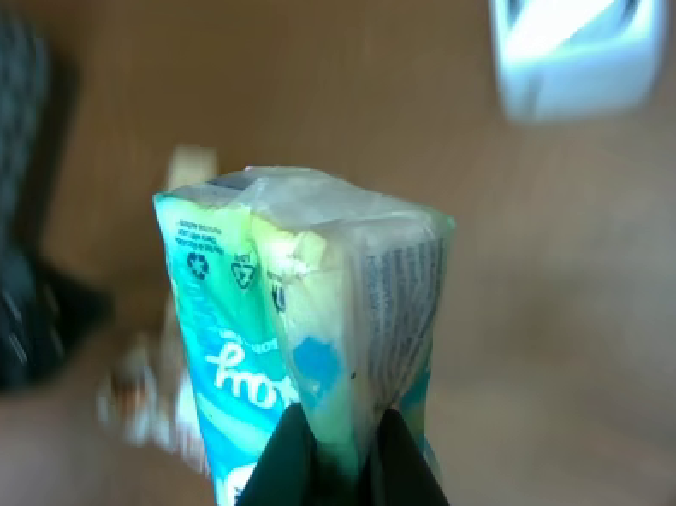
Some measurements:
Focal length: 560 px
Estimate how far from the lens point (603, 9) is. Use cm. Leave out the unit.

29.3

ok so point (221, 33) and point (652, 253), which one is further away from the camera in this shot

point (221, 33)

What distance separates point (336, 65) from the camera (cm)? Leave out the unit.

43.6

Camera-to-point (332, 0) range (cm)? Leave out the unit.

44.6

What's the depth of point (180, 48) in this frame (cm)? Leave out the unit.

50.6

